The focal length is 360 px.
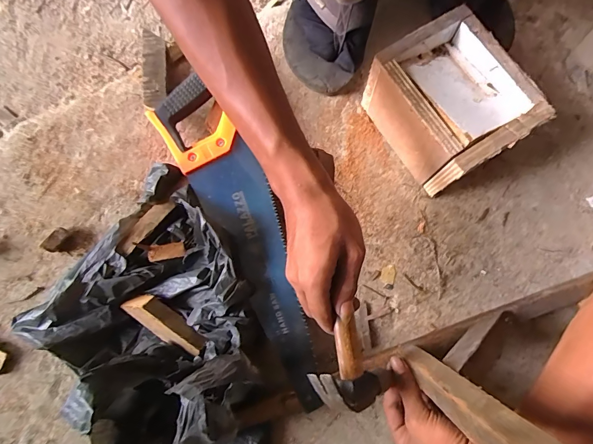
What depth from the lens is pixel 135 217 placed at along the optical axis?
442 millimetres

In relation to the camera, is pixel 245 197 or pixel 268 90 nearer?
pixel 268 90

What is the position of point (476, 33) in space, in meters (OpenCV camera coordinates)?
(0.198, -0.208, 0.392)

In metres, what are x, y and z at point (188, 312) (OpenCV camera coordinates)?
(-0.124, 0.104, 0.408)

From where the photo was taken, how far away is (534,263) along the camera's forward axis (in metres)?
0.443

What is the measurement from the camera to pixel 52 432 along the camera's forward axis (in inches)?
16.41

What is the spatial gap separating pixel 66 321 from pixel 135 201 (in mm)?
160

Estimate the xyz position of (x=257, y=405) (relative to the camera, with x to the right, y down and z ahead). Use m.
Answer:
(-0.043, 0.200, 0.389)

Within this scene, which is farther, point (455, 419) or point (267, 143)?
point (267, 143)

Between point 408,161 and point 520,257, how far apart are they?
0.598 ft

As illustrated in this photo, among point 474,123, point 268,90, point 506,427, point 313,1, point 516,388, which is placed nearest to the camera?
point 506,427

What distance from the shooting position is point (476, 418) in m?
0.208

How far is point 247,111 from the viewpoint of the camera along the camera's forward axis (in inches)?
11.79

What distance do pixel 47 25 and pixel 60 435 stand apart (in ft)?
1.939

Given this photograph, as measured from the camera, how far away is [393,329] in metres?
0.436

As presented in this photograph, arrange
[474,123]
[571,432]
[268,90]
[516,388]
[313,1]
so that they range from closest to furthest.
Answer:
[571,432] → [268,90] → [474,123] → [516,388] → [313,1]

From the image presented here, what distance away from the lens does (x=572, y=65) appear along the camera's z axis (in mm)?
489

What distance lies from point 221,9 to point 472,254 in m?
0.387

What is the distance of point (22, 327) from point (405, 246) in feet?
1.490

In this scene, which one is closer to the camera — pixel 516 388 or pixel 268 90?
pixel 268 90

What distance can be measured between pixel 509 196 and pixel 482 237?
0.217ft

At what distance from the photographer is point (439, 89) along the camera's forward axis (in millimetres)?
387

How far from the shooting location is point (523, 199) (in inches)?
17.99
